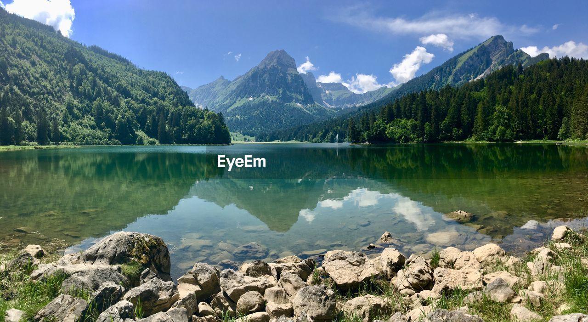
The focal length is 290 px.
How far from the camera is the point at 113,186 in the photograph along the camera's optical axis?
1236 inches

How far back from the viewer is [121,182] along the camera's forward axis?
34.2 meters

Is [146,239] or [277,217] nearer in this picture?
[146,239]

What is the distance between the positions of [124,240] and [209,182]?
25.5 metres

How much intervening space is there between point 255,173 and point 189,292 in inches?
1411

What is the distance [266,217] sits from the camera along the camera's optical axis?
18891 millimetres

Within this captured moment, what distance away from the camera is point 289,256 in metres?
11.8

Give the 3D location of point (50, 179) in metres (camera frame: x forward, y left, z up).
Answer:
(35.91, 29.70, -2.24)

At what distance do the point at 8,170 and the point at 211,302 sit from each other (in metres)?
55.8

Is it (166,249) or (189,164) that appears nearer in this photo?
(166,249)

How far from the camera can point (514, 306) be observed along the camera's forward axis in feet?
20.5

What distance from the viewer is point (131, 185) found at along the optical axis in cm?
3183

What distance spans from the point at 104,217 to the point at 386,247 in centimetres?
1735

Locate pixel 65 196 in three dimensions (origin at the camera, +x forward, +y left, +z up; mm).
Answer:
(25516, 19792, -3069)

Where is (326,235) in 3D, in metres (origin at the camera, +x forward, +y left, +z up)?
(15.51, -1.73, -3.92)

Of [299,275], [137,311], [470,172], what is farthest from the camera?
[470,172]

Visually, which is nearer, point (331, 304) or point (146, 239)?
point (331, 304)

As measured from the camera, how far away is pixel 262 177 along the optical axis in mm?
38188

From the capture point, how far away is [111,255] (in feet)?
31.6

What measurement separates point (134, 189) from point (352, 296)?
27.5 meters

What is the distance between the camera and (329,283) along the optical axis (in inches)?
367

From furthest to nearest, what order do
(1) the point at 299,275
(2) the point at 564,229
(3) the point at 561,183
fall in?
1. (3) the point at 561,183
2. (2) the point at 564,229
3. (1) the point at 299,275

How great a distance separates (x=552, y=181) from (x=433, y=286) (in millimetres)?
30173
